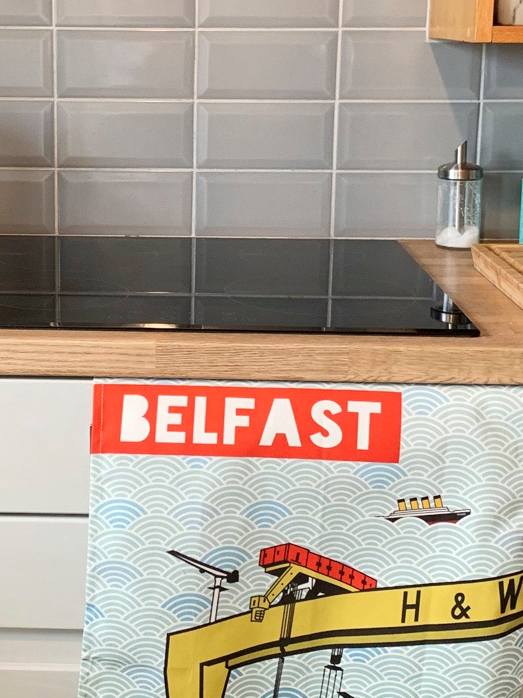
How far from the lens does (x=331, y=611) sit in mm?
1186

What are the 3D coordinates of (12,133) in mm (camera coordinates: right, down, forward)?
(-341, -294, 1739)

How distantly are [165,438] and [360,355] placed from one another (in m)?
0.19

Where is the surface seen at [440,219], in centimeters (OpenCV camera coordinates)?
(24, -17, 174)

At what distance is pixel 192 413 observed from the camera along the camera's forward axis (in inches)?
45.8

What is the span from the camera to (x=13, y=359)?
3.83ft

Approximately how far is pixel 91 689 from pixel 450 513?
38 cm

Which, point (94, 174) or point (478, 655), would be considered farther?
point (94, 174)

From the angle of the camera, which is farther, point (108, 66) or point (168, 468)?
point (108, 66)

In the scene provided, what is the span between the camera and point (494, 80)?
175 centimetres

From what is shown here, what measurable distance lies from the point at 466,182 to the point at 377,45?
0.73 ft

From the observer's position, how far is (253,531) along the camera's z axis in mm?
1170

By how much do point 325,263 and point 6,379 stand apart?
1.80 feet

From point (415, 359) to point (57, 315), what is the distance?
1.16ft

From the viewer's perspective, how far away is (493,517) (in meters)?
1.18

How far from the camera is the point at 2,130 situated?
174 centimetres

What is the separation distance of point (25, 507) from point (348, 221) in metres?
0.75

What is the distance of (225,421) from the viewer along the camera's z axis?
3.81ft

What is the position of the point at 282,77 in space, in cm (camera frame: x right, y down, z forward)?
(3, -36, 174)

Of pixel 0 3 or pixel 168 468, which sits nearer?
pixel 168 468

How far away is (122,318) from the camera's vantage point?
1.24 metres
